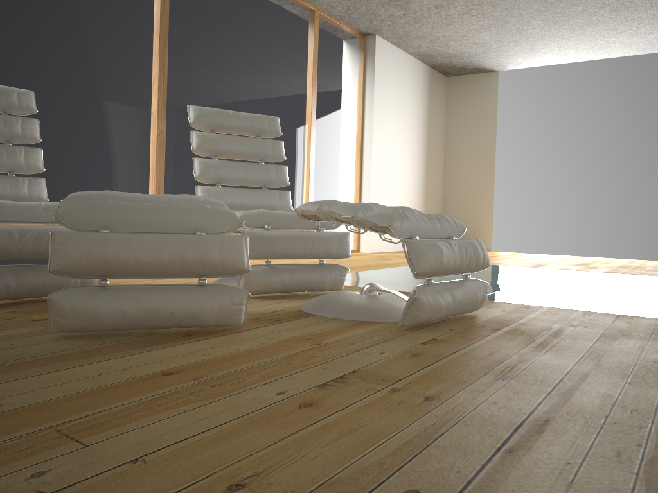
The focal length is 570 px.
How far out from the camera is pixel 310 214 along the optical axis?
2.15 metres

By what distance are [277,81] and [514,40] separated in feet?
9.65

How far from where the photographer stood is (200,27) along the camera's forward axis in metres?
4.38

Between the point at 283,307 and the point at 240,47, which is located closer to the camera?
the point at 283,307

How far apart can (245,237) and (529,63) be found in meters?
6.58

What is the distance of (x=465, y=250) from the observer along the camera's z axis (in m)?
2.09

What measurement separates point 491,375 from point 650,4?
5.28m

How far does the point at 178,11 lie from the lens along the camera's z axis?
4.19m

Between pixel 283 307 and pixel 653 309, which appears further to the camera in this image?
pixel 653 309

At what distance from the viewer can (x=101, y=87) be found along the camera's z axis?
3682 millimetres

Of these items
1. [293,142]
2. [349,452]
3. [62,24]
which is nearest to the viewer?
[349,452]

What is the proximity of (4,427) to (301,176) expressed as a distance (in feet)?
15.4

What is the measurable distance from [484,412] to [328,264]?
1.68m

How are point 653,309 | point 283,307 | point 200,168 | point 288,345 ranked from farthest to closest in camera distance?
point 200,168 > point 653,309 > point 283,307 > point 288,345

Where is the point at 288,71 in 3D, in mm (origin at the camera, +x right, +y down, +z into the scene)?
(-375, -1474, 5314)

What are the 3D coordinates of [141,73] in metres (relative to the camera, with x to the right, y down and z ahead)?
(-1.30, -1.08, 3.94)

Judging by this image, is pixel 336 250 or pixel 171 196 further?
pixel 336 250

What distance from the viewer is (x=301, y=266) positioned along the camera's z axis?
8.71 ft

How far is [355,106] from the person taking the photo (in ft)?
20.8

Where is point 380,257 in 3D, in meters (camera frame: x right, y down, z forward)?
(0.51, 0.28, 5.63)

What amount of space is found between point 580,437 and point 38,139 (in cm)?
276

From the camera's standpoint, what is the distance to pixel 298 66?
5434 millimetres

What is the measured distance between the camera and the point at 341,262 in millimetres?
4862
